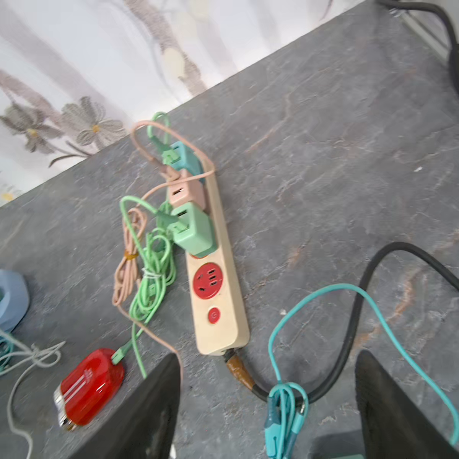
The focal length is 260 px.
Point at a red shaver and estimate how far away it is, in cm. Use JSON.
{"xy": [91, 385], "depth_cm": 27.4}
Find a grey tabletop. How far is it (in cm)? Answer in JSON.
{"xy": [367, 178], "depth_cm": 29.3}
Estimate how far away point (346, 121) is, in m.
0.335
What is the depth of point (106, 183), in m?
0.467
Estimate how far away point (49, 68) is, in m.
0.419
